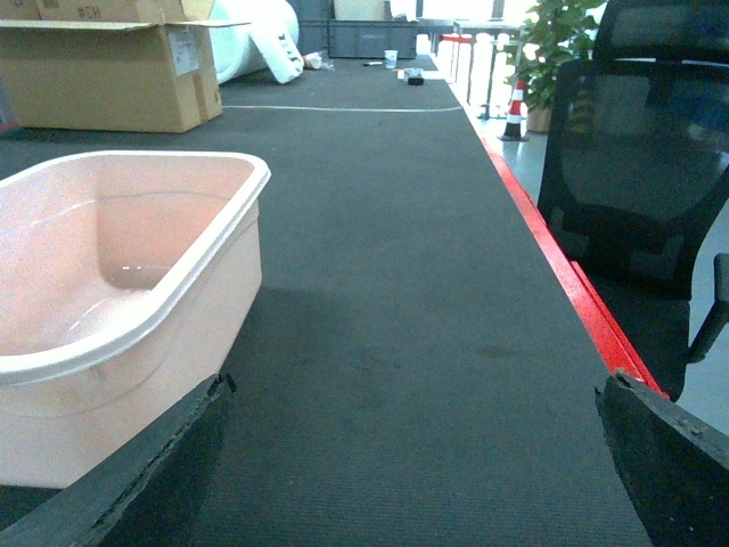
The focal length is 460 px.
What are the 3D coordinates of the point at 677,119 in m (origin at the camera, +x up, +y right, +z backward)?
(0.395, 0.734, -1.082)

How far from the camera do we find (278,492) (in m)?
0.316

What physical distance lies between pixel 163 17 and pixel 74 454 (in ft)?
3.703

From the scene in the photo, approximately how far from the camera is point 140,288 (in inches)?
20.60

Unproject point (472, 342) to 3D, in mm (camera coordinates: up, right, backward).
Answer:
(-58, 102, -454)

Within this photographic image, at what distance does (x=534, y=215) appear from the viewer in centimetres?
74.0

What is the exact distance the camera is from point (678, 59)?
3.473ft

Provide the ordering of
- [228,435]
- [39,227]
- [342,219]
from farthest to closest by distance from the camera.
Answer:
1. [342,219]
2. [39,227]
3. [228,435]

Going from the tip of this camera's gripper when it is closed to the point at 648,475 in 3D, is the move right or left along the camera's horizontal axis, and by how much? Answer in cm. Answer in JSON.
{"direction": "right", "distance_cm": 4.3}

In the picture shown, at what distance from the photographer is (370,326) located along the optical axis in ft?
1.563

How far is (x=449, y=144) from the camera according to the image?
1.085 meters

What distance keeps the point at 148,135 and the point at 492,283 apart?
0.992 m

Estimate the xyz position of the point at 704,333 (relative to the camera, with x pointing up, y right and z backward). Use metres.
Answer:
(-0.110, 0.748, -1.013)

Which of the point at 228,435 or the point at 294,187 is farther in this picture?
the point at 294,187

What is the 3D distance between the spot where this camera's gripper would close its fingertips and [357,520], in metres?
0.240

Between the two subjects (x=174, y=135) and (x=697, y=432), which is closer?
(x=697, y=432)

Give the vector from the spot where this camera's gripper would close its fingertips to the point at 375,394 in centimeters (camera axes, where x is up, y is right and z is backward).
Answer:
(-7.2, -0.4, -29.2)

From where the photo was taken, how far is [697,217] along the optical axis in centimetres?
110.1

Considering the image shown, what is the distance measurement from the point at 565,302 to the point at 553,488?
25.2 cm

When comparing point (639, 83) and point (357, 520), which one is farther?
point (639, 83)

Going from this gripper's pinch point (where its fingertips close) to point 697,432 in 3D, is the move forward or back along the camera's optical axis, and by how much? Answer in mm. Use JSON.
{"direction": "back", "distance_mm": 25}

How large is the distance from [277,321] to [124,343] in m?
0.253

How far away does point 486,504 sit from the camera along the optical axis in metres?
0.307

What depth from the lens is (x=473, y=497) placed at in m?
0.312

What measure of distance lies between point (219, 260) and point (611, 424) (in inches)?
12.61

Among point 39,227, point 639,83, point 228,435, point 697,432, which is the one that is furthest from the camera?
point 639,83

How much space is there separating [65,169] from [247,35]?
61.12 inches
